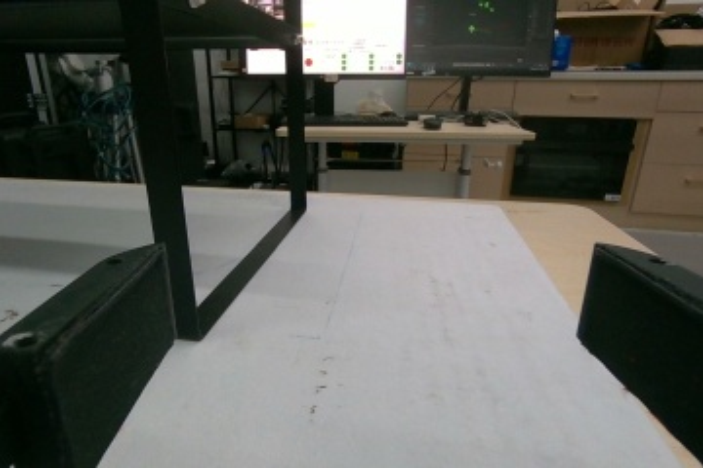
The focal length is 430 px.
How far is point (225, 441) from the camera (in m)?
0.143
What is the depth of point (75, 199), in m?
0.424
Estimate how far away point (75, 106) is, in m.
2.370
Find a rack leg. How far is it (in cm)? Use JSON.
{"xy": [165, 195], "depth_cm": 17.6}
